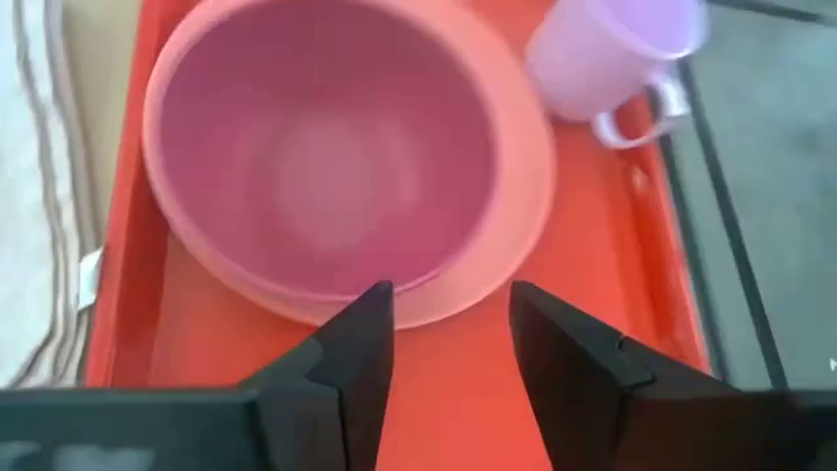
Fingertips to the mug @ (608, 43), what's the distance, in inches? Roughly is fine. The fingertips are 9 inches from the mug @ (608, 43).
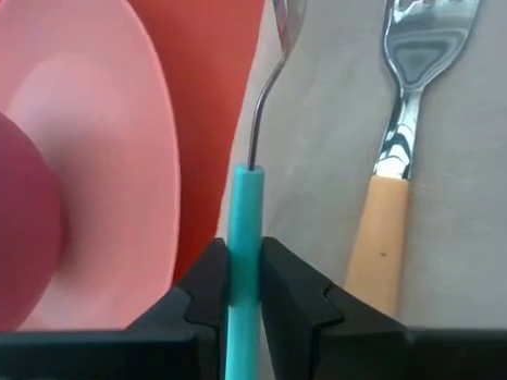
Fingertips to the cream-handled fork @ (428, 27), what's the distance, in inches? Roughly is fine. The fingertips are 3 inches from the cream-handled fork @ (428, 27).
